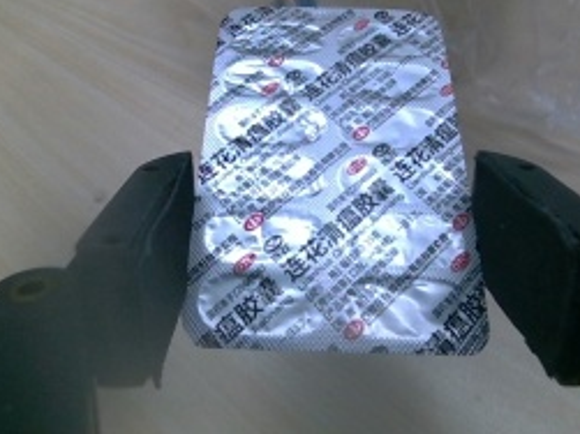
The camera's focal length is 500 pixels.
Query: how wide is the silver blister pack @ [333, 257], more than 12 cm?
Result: nope
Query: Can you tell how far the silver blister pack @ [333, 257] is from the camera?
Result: Close to 8.5 cm.
